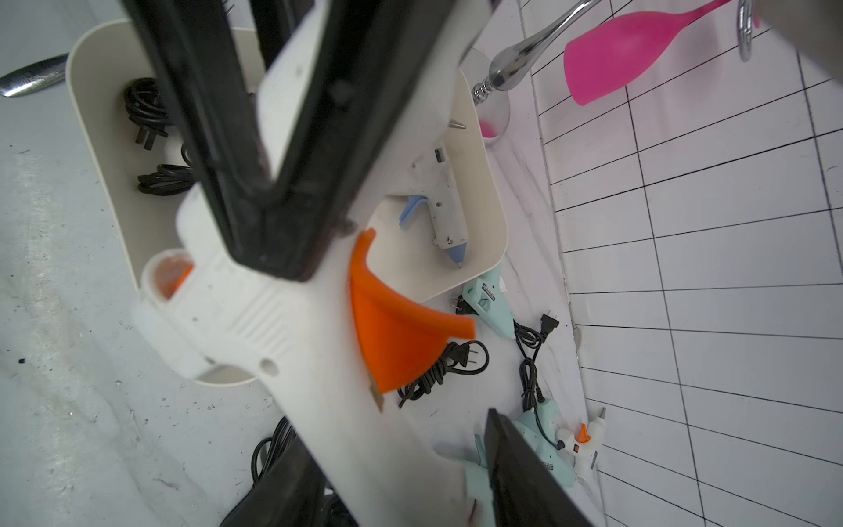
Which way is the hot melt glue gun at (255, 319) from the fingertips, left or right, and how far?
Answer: left 40 mm
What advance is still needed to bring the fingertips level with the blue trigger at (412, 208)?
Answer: approx. 306 mm
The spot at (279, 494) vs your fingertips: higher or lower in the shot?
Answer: lower
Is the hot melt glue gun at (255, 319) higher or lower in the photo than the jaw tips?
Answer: higher
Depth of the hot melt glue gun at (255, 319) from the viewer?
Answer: approx. 75 mm
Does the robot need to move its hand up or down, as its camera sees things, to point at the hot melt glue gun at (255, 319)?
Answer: up
